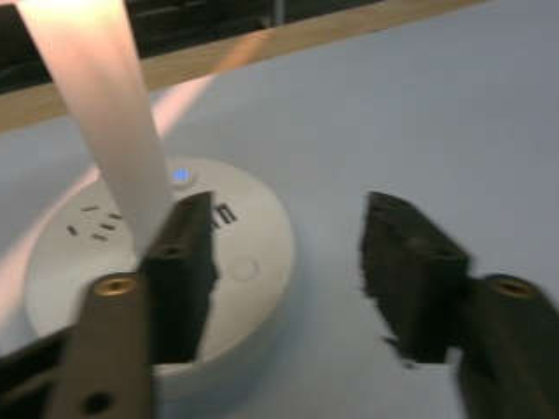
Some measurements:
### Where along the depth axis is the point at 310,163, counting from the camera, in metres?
I'd say 0.243 metres.

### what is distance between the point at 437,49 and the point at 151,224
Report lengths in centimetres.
Estimated: 31.2 centimetres.

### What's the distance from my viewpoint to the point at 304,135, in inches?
Estimated at 10.3 inches.

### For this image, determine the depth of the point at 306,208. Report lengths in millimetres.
217 millimetres from the camera.

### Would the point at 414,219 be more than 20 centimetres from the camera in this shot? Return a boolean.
False

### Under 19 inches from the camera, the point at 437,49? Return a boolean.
True

